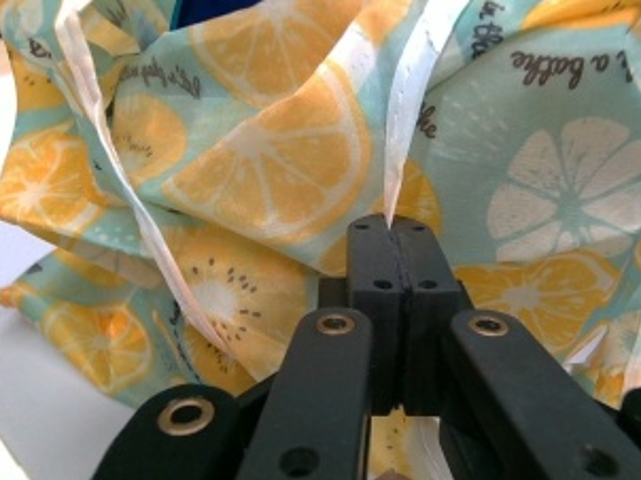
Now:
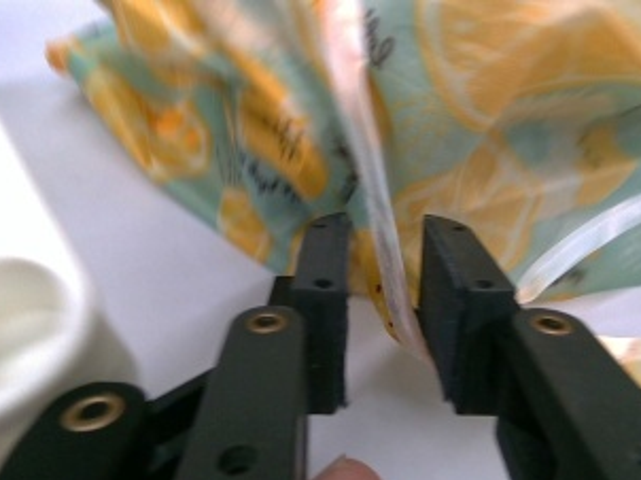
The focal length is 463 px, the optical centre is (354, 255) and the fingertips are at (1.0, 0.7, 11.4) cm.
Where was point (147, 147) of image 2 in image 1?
[105, 361]
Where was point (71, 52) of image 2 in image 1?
[22, 294]
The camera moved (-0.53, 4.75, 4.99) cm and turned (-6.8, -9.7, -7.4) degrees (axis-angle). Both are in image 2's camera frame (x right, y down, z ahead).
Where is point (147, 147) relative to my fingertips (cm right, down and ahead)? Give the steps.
Same point in image 1: (105, 361)
Lens distortion: small
With the camera's turn undone = (105, 361) rotated by (6.8, 9.7, 7.4) degrees = (194, 274)
Shift in y = 274 - 147 = 127 px
Pixels from centre = 274 - 255 = 19 px
Depth = (focal length * move down - pixels from centre * move ahead) / shift = (463 * 4.75 - 19 * 4.99) / 127 = (2199.25 - 94.81) / 127 = 2104.44 / 127 = 16.6 cm
Right of the camera = (x - centre x) * depth / focal length = (147 - 354) * 16.6 / 463 = -7.4 cm
Down from the camera = (y - centre y) * depth / focal length = (147 - 255) * 16.6 / 463 = -3.9 cm
From the fingertips = (right, down, depth) - fingertips = (-7.4, -3.9, 16.6) - (1.0, 0.7, 11.4) = (-8.4, -4.6, 5.2) cm
Would the fingertips close on that exact spot? no
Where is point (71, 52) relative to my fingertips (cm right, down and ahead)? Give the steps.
Same point in image 1: (22, 294)
Lens distortion: small
With the camera's turn undone = (22, 294) rotated by (6.8, 9.7, 7.4) degrees = (129, 204)
Shift in y = 204 - 52 = 152 px
Pixels from centre = 204 - 255 = -51 px
Depth = (focal length * move down - pixels from centre * move ahead) / shift = (463 * 4.75 - (-51) * 4.99) / 152 = (2199.25 - (-254.49)) / 152 = 2453.74 / 152 = 16.1 cm
Right of the camera ≈ -10.0 cm
Down from the camera ≈ -7.2 cm
From the fingertips = (right, down, depth) - fingertips = (-10.0, -7.2, 16.1) - (1.0, 0.7, 11.4) = (-11.0, -7.9, 4.7) cm
Would the fingertips close on that exact spot? no
